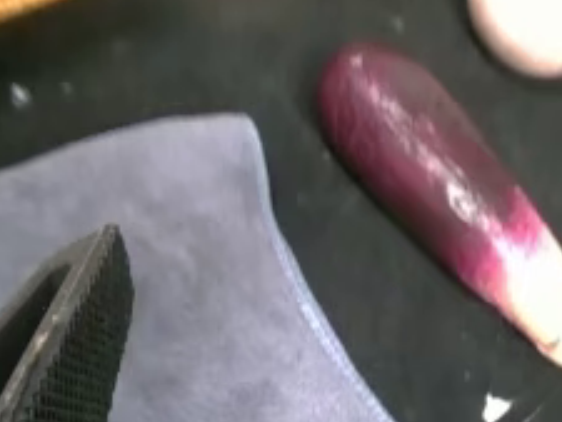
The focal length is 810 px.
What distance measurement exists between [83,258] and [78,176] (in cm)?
14.0

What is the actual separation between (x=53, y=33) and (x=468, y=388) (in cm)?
19.8

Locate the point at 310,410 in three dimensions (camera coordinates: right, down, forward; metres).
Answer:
(0.010, 0.064, 0.255)

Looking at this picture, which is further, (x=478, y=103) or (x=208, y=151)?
(x=478, y=103)

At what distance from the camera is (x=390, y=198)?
30.1 centimetres

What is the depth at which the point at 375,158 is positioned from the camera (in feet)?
0.975

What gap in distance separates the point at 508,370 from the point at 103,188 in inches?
6.48

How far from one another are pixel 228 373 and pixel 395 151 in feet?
0.336

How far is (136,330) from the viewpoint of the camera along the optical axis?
0.238m

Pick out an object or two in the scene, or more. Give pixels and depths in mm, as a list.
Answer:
- towel (203, 398): 241 mm

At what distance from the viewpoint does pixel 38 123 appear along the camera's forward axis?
286mm

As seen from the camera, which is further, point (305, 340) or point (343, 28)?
point (343, 28)

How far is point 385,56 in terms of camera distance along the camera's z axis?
0.302 metres

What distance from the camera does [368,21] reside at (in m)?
0.351

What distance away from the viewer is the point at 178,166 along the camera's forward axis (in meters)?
0.266

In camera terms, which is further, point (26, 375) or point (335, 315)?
point (335, 315)

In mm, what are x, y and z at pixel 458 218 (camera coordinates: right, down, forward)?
(65, 3, 291)

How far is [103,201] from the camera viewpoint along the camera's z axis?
0.817 ft
